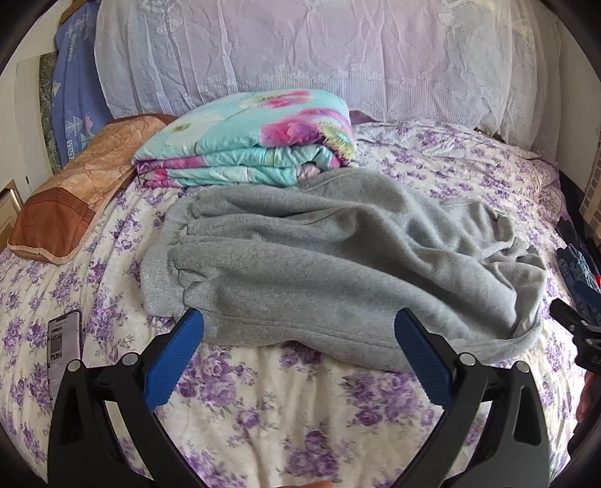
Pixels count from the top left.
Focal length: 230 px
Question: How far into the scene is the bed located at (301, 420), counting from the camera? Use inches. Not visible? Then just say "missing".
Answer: 5.7 inches

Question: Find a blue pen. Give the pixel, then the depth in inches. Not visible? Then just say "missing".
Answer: missing

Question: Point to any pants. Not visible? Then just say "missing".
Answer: (338, 270)

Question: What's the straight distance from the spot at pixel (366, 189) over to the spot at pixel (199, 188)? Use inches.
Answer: 11.4 inches

